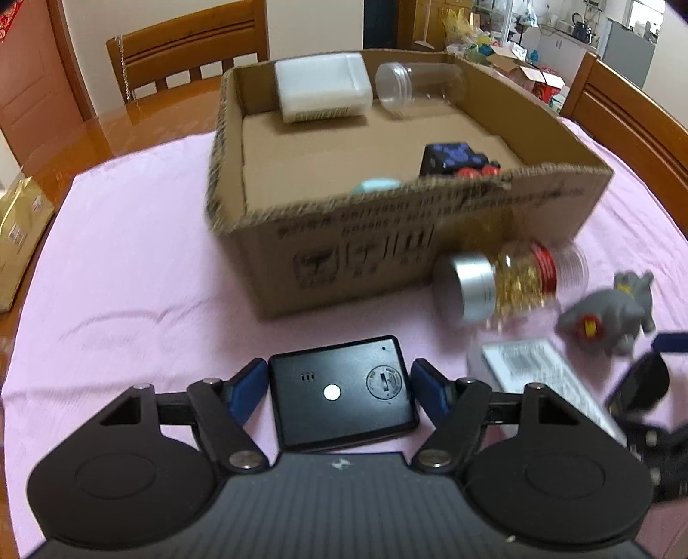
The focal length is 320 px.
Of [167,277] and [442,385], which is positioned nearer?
[442,385]

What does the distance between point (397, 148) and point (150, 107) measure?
405mm

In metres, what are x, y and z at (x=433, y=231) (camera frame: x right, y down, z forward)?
(0.045, -0.028, 0.148)

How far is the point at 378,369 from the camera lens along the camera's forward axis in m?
0.14

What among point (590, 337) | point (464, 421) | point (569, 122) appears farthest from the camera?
point (569, 122)

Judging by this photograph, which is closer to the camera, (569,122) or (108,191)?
(108,191)

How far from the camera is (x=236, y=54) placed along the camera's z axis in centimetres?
56.7

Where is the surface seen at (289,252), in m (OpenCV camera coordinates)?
(-0.021, -0.015, 0.132)

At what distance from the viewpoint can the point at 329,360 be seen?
14.5cm

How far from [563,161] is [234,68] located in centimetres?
30.5

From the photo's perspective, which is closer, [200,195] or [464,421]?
[464,421]

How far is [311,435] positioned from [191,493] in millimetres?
87

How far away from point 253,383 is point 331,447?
0.144 ft

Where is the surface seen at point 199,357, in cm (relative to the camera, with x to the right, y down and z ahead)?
(-7.7, 3.7, 16.1)

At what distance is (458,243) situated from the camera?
162 millimetres

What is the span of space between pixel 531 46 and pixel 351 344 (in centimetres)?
501.8

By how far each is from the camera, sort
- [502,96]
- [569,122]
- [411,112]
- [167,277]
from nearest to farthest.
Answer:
[167,277]
[502,96]
[411,112]
[569,122]

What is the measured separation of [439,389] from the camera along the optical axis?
0.363 feet

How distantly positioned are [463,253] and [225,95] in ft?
0.67

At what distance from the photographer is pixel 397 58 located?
27.7 cm

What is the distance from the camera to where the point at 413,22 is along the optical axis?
2.52 meters

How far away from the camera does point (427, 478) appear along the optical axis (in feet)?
0.17

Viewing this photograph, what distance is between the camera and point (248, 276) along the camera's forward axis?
137mm
